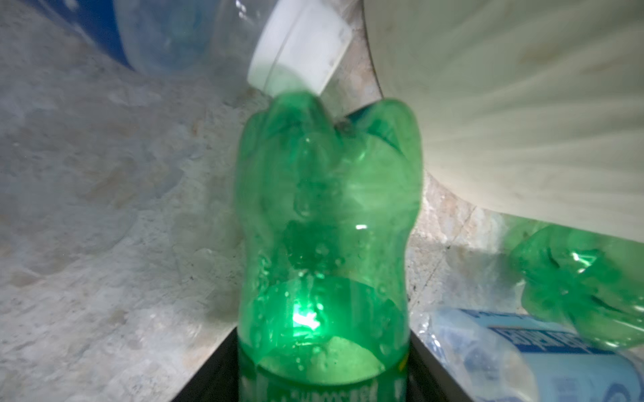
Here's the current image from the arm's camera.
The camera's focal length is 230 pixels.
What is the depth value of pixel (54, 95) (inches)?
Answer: 3.2 in
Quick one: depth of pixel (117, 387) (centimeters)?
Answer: 9.8 cm
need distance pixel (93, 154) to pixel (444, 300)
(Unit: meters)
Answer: 0.190 m
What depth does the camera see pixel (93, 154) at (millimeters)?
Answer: 87 mm
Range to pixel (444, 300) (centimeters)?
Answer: 14.2 cm
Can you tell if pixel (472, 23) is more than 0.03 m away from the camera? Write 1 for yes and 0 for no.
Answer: 1
